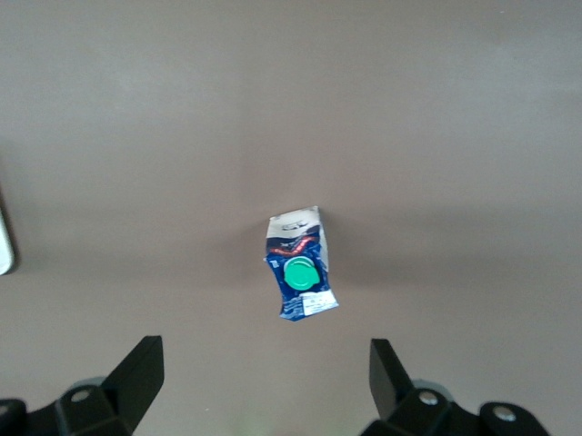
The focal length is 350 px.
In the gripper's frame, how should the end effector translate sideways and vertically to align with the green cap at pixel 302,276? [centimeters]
Right by 2.2 centimeters / down by 2.0 centimeters.
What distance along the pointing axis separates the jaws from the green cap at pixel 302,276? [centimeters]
Roughly 19.1 centimeters.
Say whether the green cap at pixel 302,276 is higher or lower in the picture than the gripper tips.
Higher.
